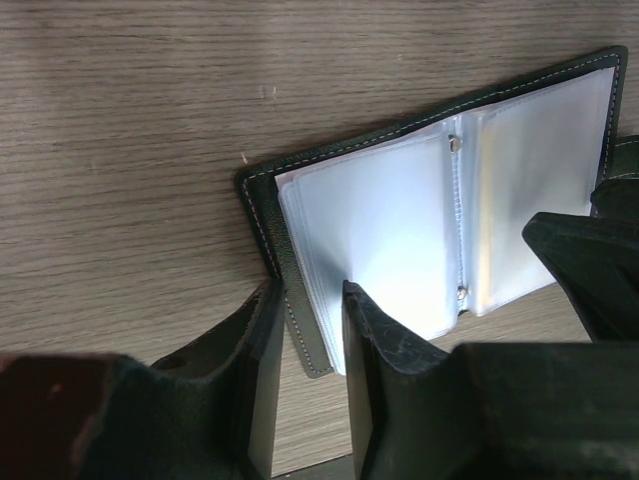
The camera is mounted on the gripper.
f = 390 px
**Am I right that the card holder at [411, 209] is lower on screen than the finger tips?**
no

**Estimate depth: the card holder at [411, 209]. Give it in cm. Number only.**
14.9

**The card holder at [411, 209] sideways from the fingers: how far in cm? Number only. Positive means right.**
3.8

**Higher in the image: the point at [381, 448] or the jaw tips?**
the jaw tips

